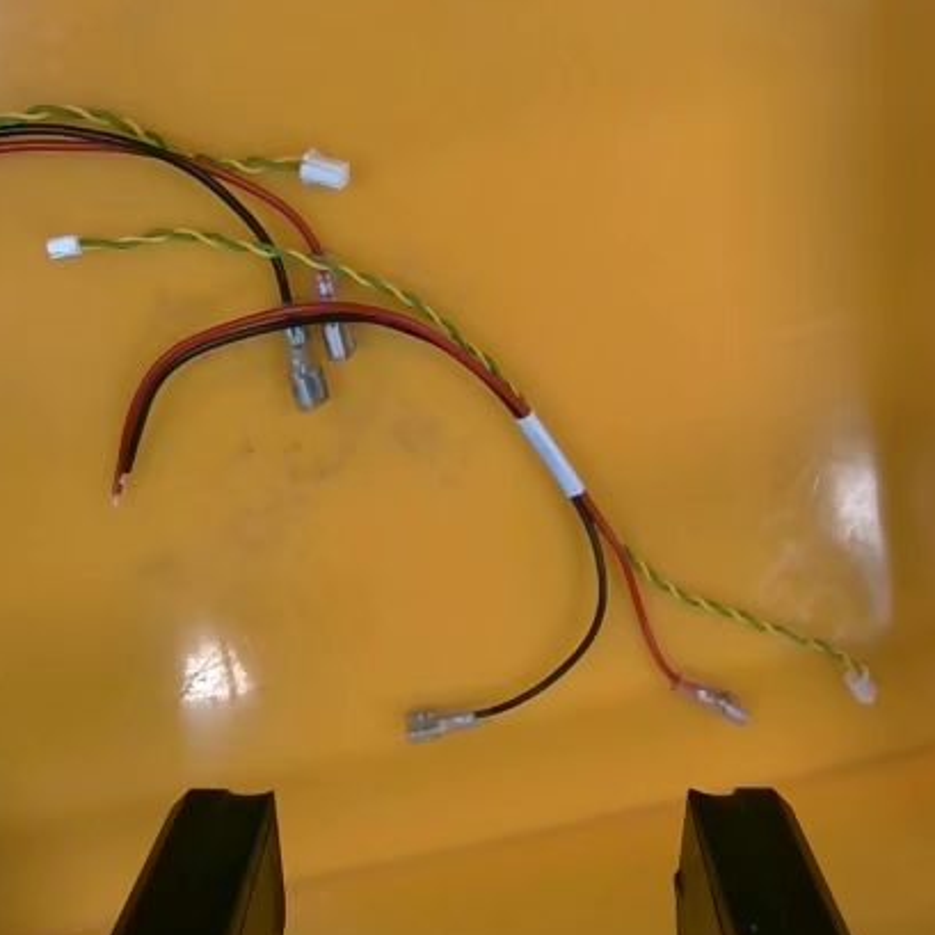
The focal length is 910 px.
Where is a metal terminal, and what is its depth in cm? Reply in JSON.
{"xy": [307, 382], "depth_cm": 18.5}
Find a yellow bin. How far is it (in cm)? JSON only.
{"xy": [732, 76], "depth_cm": 17.6}
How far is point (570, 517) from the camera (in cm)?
21.0
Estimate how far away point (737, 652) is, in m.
0.23
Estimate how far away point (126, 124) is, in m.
0.17
